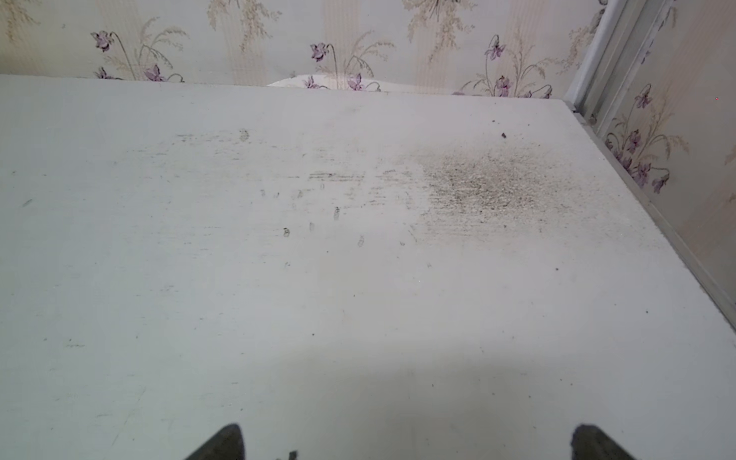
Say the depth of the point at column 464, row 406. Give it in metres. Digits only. 0.167
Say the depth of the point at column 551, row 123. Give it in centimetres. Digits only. 35.8
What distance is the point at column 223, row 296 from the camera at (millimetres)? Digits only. 216
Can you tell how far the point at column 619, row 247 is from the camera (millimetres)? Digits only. 238
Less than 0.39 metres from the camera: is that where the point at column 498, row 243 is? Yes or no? Yes
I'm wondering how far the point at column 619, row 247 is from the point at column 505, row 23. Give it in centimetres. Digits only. 28.5
